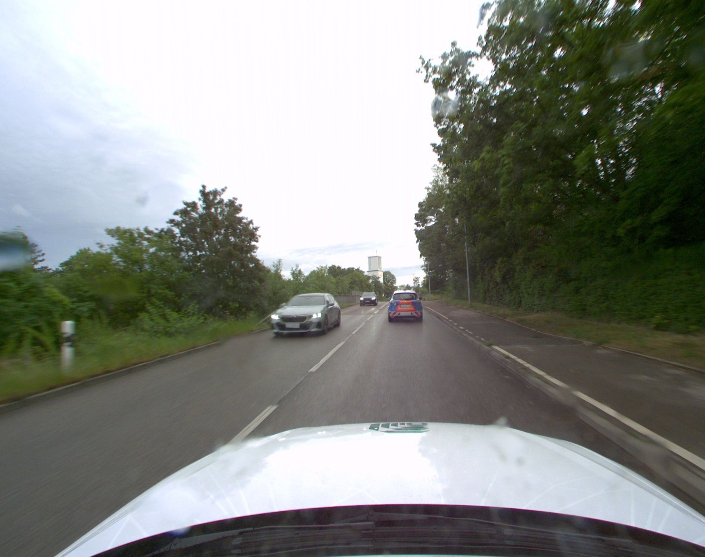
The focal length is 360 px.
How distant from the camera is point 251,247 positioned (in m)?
16.9

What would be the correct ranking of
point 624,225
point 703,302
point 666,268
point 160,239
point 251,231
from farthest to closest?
1. point 251,231
2. point 160,239
3. point 624,225
4. point 666,268
5. point 703,302

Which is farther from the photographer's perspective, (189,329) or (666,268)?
(189,329)

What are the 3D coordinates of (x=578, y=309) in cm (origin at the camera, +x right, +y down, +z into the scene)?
(812, 111, 1189)

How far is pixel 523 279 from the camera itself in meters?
16.9

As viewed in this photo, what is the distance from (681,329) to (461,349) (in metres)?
5.00

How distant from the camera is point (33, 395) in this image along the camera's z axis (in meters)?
6.01

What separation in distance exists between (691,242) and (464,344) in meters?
6.77

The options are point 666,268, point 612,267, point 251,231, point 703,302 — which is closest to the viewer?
point 703,302

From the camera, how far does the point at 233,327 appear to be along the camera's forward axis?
526 inches

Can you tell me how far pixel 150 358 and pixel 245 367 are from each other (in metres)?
2.61

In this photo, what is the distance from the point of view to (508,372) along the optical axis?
6.21m

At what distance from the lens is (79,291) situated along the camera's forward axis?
12878mm

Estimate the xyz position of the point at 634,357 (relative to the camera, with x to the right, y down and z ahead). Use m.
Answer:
(5.31, 1.45, 6.10)

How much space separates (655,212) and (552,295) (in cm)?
616

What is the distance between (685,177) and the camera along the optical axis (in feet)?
26.9

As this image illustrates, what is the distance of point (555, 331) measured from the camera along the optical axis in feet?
33.1

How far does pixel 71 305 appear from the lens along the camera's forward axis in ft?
39.6

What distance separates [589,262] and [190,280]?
610 inches

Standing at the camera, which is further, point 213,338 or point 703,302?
point 213,338

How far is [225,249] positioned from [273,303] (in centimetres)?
720

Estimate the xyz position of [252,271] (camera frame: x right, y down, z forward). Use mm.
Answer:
(-4555, -322, 17563)

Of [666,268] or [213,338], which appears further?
[213,338]
